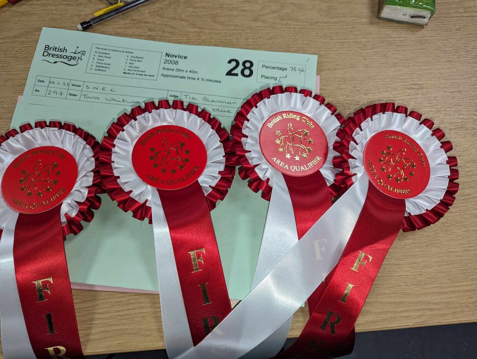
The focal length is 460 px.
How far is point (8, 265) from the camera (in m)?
0.311
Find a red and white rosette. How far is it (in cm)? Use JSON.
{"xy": [286, 172], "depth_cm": 33.7}
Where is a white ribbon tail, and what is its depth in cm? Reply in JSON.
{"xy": [272, 253], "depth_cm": 32.3}
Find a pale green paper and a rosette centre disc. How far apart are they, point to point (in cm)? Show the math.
Pale green paper: at (147, 80), depth ~ 37.1 cm
Rosette centre disc: at (169, 157), depth ~ 33.2 cm
Offset across the image ~ 6.8 cm
Depth offset = 37.1 - 33.2 = 3.9 cm
Straight-line distance = sqrt(offset across the image**2 + depth offset**2) = sqrt(6.8**2 + 3.9**2) = 7.8 cm
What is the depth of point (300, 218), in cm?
32.9
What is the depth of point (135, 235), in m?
0.335
